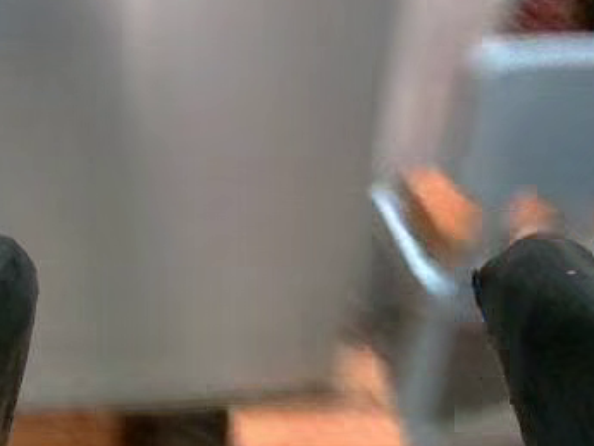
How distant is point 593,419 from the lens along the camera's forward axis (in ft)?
0.260

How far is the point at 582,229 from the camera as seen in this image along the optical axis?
866 mm

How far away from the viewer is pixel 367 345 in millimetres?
843

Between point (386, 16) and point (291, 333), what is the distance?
37.3 cm

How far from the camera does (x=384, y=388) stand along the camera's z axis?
89.0cm

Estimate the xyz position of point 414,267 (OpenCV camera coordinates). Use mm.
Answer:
(127, 50, 793)

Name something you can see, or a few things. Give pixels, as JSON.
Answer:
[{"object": "fridge", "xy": [173, 117]}]

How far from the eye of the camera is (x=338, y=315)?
0.815m

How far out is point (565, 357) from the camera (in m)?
0.085

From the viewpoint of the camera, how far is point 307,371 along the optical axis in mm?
847

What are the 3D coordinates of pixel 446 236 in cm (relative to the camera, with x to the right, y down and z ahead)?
(16.4, 1.6, 80.4)

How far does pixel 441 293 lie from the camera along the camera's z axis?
0.842 meters

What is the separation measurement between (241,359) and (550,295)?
29.75 inches

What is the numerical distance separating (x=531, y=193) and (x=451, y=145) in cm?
14.5
